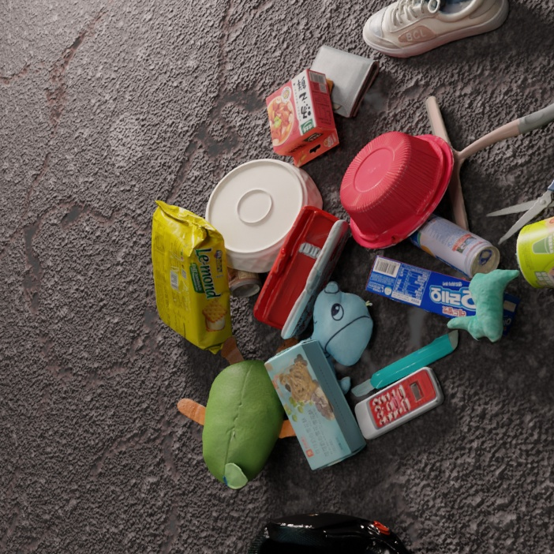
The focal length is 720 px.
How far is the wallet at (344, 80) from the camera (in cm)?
120.7
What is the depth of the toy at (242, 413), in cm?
111.9
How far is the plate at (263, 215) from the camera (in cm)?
119.8
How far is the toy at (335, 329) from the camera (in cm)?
107.9
